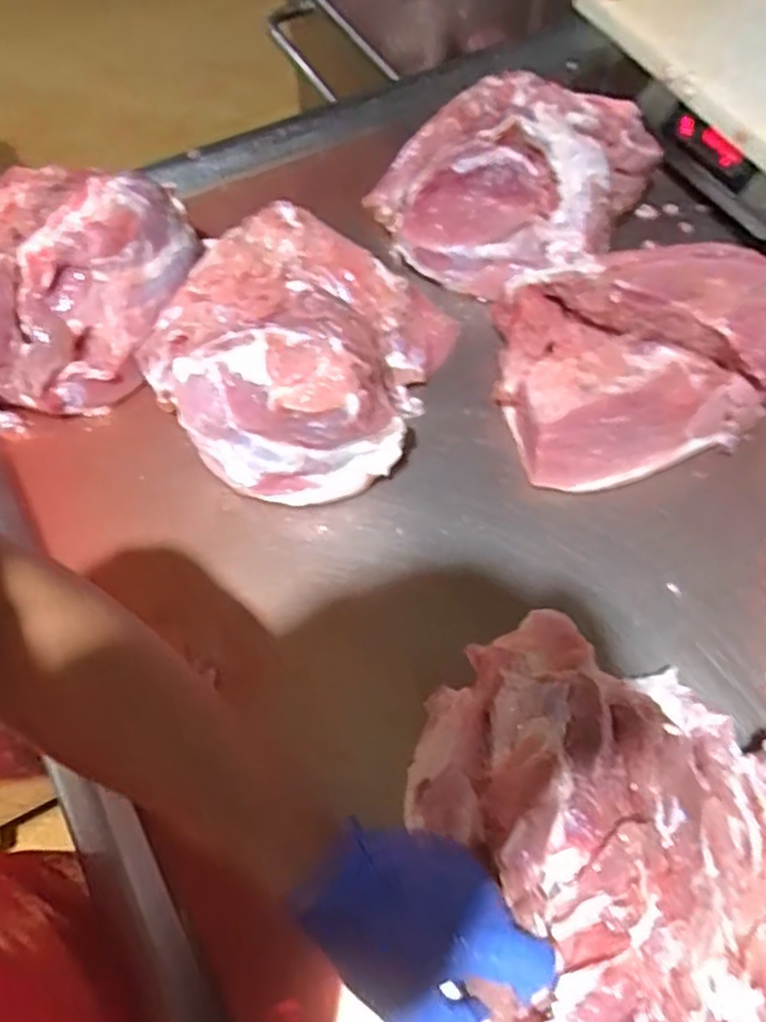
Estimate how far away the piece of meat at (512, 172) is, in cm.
71.0
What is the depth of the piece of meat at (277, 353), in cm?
60.3
